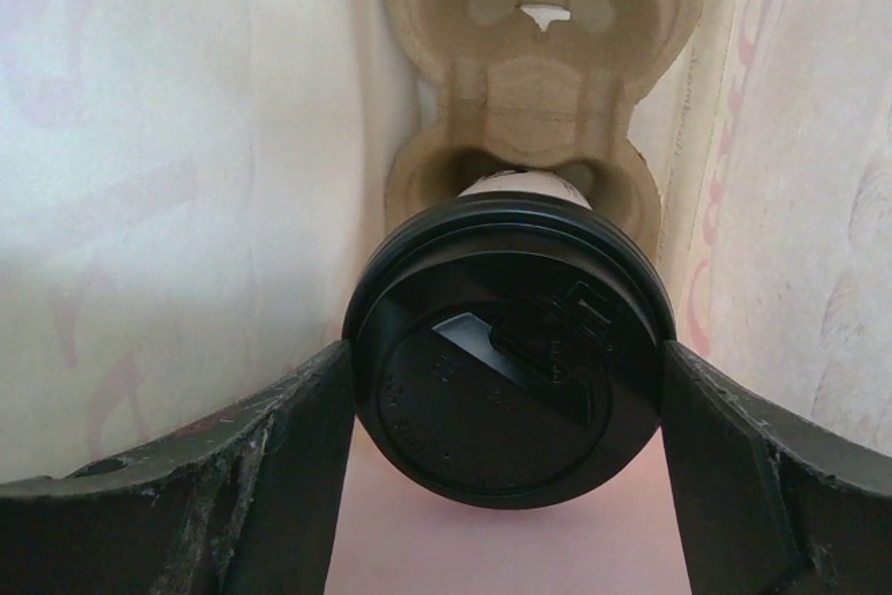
Ignore everything else; how wide is the black lid? Give it in centimeters. 7.4
